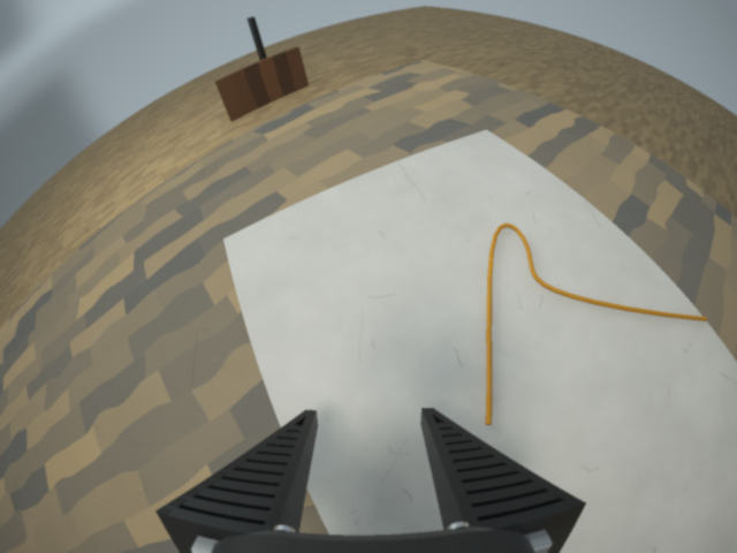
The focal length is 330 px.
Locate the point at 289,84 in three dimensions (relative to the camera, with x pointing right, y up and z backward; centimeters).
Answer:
(-54.5, 132.4, -194.2)

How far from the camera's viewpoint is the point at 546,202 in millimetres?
214

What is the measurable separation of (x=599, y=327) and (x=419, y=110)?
0.930 feet

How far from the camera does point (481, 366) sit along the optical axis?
153 millimetres

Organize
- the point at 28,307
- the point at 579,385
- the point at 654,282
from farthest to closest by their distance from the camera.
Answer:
the point at 28,307
the point at 654,282
the point at 579,385

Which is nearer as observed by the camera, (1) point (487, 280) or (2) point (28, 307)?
(1) point (487, 280)

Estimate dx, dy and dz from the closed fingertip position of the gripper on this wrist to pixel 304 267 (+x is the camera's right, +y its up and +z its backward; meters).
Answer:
(-0.042, 0.065, -0.079)

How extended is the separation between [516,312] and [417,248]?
0.073 metres

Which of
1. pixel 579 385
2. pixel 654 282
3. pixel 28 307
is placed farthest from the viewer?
pixel 28 307

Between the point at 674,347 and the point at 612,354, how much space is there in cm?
5.2

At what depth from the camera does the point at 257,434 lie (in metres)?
0.148

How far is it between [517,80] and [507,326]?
228.8 cm

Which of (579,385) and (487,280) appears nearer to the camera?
(579,385)

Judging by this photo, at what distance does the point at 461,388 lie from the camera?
0.487 ft

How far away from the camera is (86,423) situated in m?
0.156

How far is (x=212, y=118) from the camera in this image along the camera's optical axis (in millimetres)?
2015

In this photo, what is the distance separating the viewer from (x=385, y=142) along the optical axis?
11.39 inches

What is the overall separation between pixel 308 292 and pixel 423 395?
92 millimetres

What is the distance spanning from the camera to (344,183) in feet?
0.835

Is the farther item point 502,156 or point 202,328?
point 502,156

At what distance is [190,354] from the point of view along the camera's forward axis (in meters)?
0.182

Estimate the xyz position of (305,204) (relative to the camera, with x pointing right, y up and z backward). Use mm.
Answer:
(-49, 56, -246)

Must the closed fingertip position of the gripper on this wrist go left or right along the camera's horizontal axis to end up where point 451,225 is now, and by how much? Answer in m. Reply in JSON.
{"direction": "right", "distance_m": 0.056}

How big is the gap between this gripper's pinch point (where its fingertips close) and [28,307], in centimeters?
43.6

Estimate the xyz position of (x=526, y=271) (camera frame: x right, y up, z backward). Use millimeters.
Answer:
(96, 3, -182)
